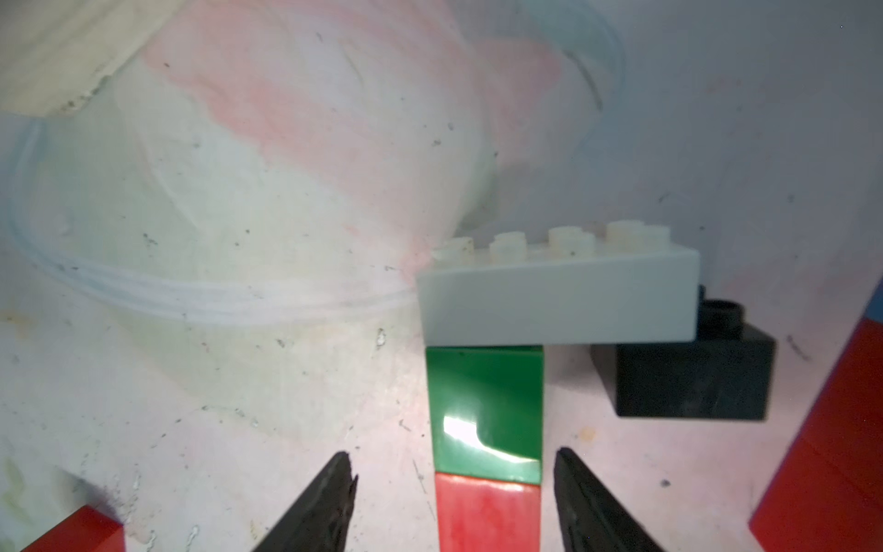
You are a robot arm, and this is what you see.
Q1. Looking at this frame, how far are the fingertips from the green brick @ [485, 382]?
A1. 3.1 cm in a straight line.

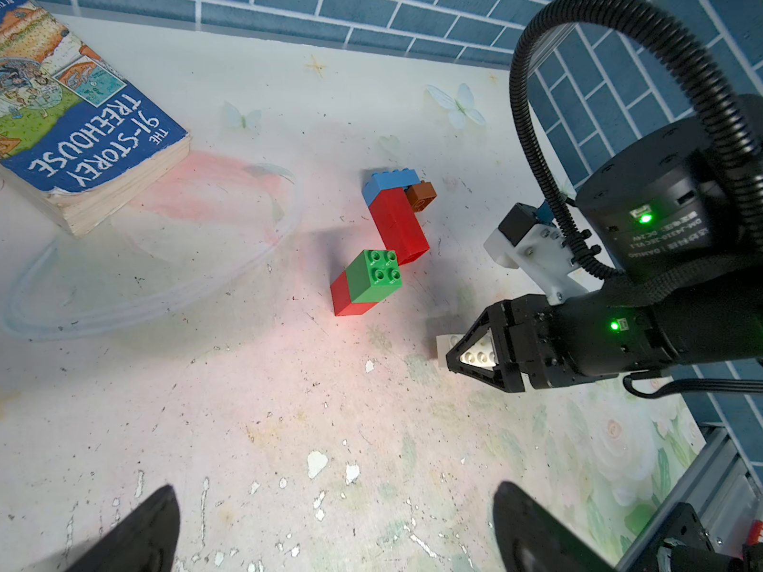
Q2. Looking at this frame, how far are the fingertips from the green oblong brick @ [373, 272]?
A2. 18.9 cm in a straight line.

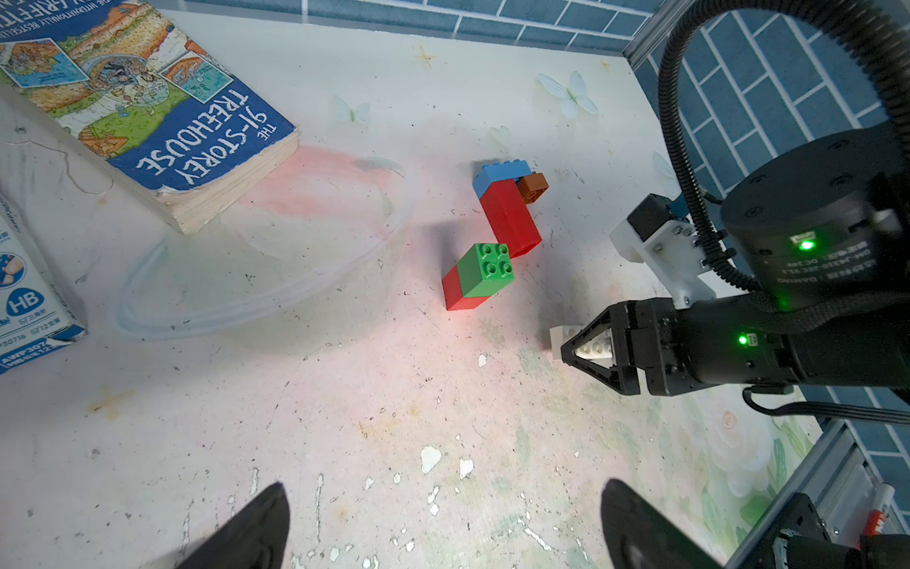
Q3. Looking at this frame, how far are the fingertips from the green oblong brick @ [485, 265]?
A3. 18.8 cm in a straight line.

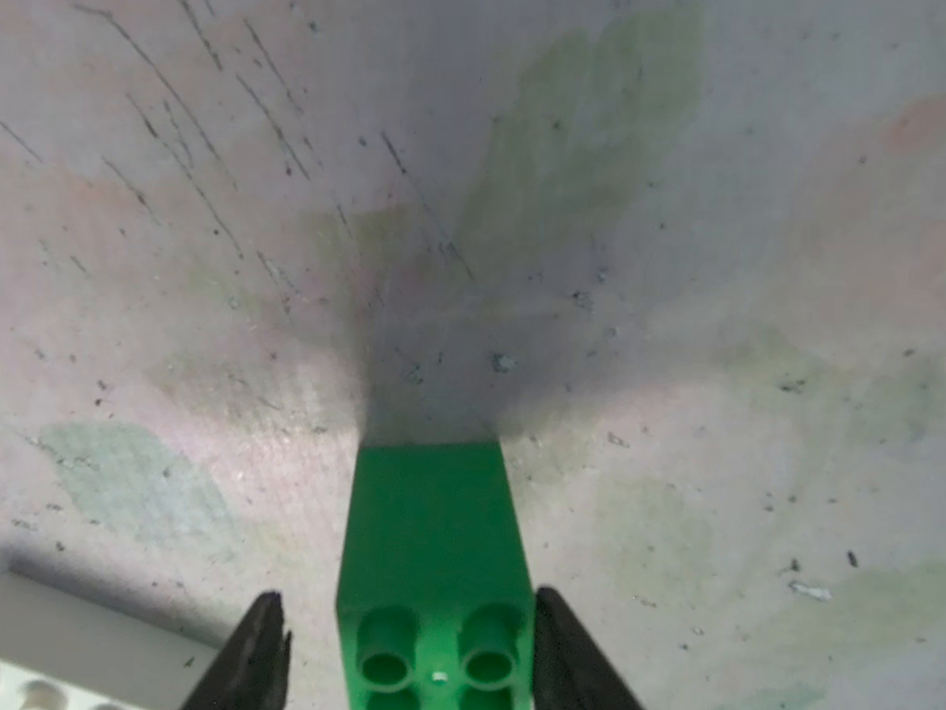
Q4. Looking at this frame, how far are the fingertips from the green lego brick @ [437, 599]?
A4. 1.6 cm in a straight line.

